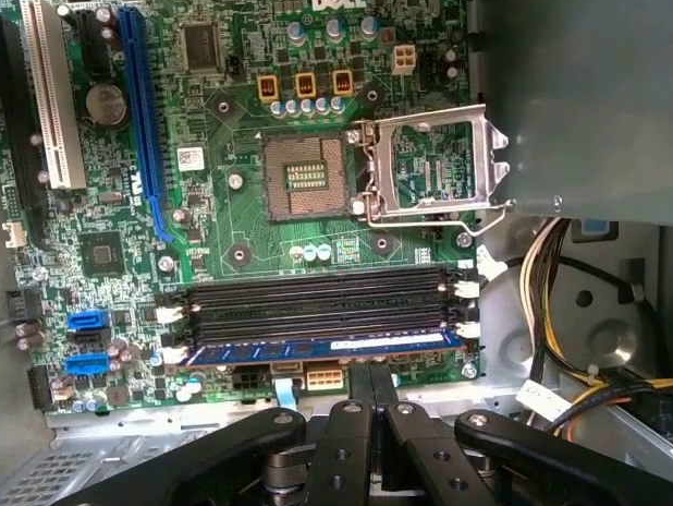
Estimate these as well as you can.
- Estimate depth: the ram at pixel (321, 347).
- approximately 8.2 inches
- What's the depth of point (267, 336) in this frame?
- approximately 8.9 inches
- Depth estimate for point (584, 208), please.
- approximately 5.6 inches
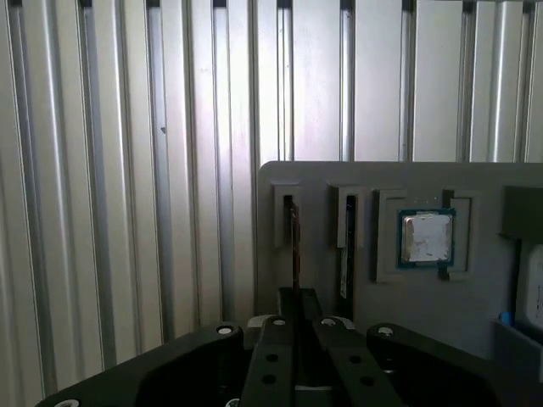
- Estimate depth: point (30, 80).
- approximately 7.8 inches
- What's the depth of the tray at pixel (424, 177) in this frame?
- approximately 8.1 inches
- Depth estimate for point (283, 97), please.
- approximately 8.1 inches
